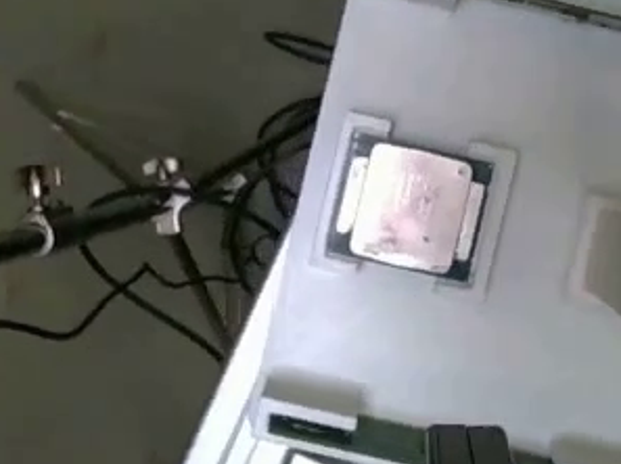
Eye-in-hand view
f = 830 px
**Depth to the point at <289, 42>, please.
(A) 1.160 m (B) 1.707 m**
(A) 1.160 m

**depth of the thin green strip seen at <377, 444>
(A) 0.542 m (B) 0.302 m**
(B) 0.302 m

**what depth is the point at <82, 272> at
(A) 0.165 m (B) 1.235 m (C) 0.631 m (D) 0.323 m**
(B) 1.235 m

**The point at <74, 318> closer than the white tray seen at <576, 109>?
(A) No (B) Yes**
(A) No

**what is distance of the point at <124, 375> to the camera
(A) 2.716 m (B) 1.235 m**
(B) 1.235 m

**Is the point at <532, 36> nearer to the point the photo was taken from than the point at <65, 358>?
(A) No (B) Yes**
(B) Yes

